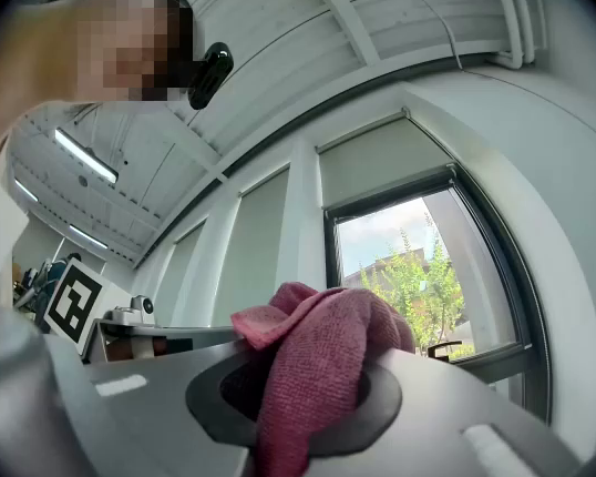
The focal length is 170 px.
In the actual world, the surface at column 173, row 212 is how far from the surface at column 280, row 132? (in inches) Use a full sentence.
The 3D distance between the surface at column 173, row 212 and the surface at column 280, row 132 comes to 75.6 inches.
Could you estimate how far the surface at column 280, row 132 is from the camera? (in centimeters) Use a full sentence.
Along the camera's viewing axis, the surface at column 280, row 132 is 137.0 centimeters out.
